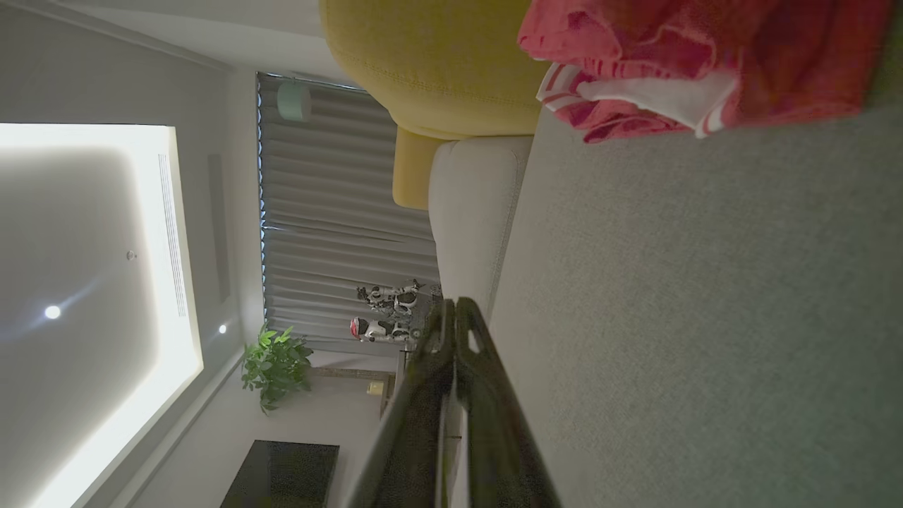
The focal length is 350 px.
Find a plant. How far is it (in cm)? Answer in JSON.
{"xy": [277, 364], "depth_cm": 350.3}
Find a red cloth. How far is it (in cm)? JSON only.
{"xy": [798, 46], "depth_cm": 10.1}
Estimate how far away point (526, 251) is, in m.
0.35
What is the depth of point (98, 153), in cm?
195.3
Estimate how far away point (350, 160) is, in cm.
361.8
